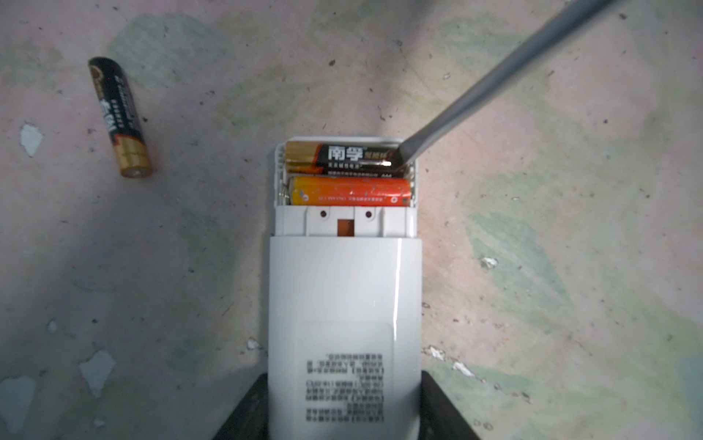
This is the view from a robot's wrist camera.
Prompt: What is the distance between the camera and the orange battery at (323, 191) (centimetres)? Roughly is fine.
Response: Close to 9 centimetres.

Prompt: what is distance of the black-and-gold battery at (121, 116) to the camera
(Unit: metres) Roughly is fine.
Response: 0.09 metres.

